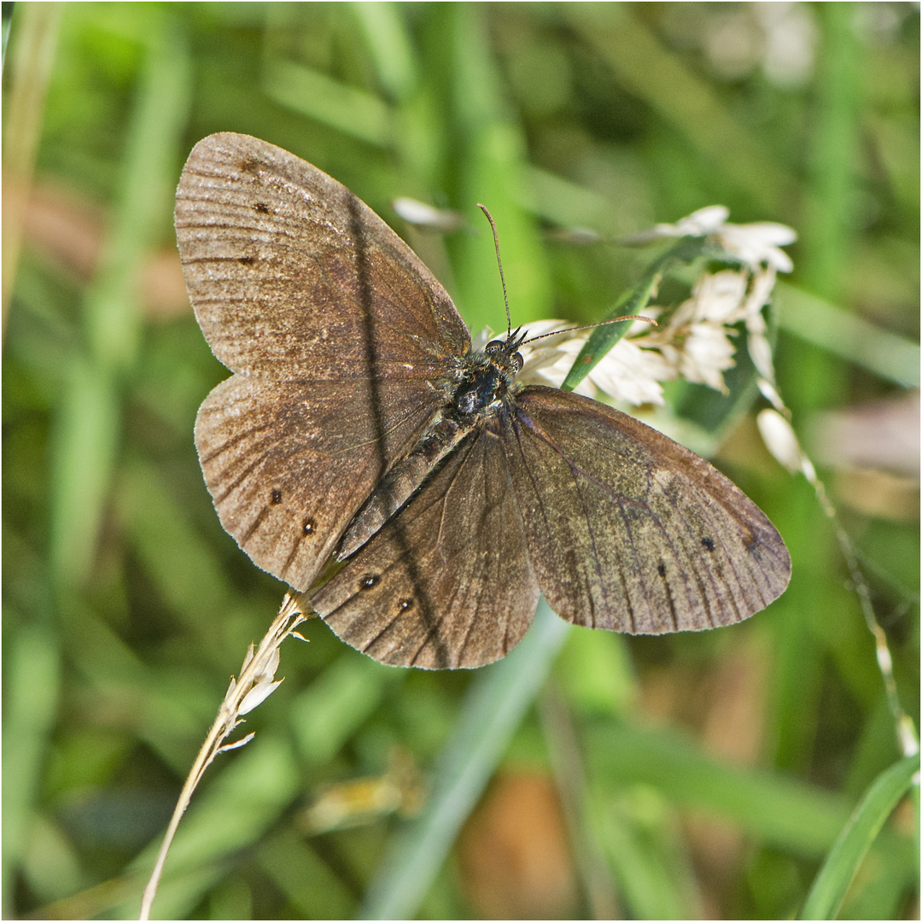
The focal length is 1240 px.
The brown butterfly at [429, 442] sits 0.080 m from the camera.
